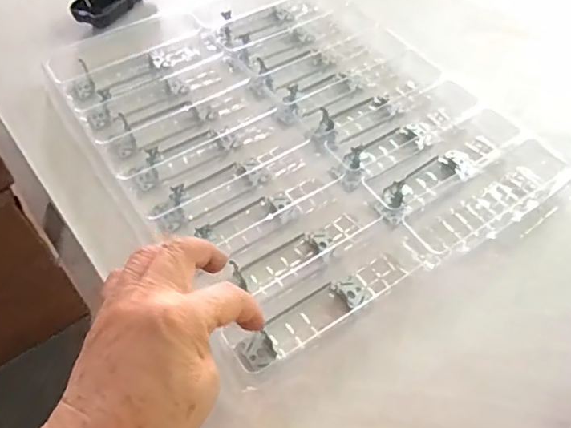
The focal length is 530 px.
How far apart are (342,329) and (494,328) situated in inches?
4.50

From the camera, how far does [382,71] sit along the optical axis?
1.872 ft

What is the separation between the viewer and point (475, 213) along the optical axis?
456 millimetres

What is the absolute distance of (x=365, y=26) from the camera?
60.1cm

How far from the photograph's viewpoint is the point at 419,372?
38.2cm

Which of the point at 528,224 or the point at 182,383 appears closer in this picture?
the point at 182,383

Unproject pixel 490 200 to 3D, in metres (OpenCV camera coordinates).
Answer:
(0.180, -0.012, 0.462)

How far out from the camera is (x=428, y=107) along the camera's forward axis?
0.539 meters

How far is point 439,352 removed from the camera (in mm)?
390

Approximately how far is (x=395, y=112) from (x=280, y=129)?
120 millimetres

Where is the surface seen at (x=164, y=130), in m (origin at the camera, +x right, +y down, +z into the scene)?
(-0.118, -0.082, 0.522)

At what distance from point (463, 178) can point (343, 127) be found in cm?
12.4

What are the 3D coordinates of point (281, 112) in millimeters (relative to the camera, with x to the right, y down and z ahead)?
(-4, -101, 530)

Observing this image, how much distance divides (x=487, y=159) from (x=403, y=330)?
0.646ft

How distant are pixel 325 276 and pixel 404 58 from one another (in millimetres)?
274

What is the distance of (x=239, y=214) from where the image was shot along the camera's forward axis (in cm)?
46.7

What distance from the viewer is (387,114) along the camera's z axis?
53.4 cm

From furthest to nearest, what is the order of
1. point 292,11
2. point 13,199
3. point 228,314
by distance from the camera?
point 13,199 → point 292,11 → point 228,314

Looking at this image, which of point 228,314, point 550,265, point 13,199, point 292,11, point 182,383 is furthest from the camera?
point 13,199

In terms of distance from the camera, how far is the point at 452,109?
0.536 metres

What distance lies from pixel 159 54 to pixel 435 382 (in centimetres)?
44.2

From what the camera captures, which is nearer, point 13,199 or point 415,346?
point 415,346
